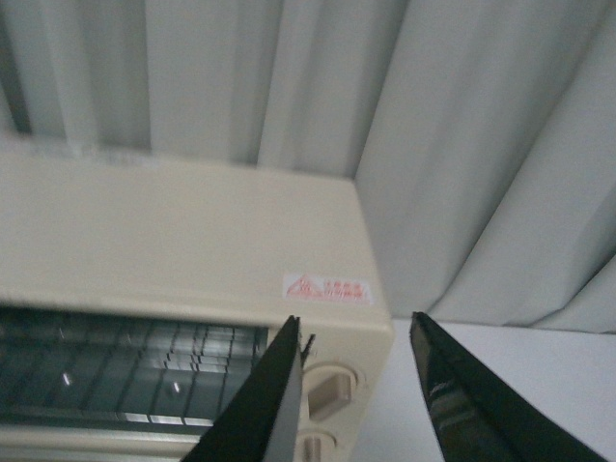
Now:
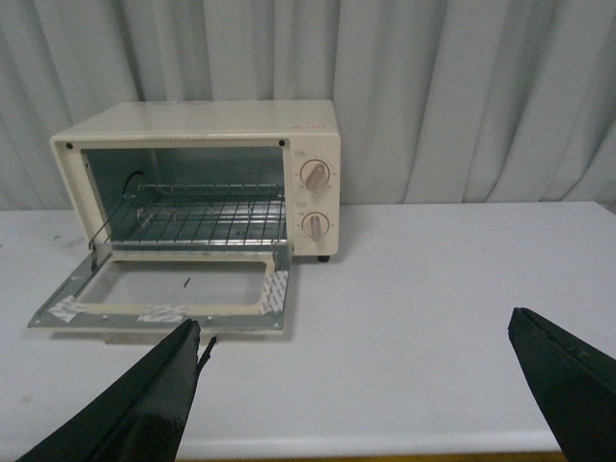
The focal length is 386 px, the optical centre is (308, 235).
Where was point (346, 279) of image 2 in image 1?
hidden
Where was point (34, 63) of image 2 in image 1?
out of view
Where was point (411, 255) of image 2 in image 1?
hidden
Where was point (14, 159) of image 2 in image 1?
out of view
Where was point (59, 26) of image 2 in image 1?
out of view
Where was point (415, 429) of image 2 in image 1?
out of view
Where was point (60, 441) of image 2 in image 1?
on the gripper
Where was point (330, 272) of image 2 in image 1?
hidden
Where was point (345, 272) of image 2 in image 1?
hidden
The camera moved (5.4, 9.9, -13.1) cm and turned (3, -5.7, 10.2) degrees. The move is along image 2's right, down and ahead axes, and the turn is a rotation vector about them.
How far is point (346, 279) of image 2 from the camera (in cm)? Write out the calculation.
Match in image 1: hidden, so can't triangulate
Depth by eye ≈ 54.8 cm
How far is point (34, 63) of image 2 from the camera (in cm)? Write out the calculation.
Match in image 1: out of view, so can't triangulate
Depth by eye ≈ 57.9 cm
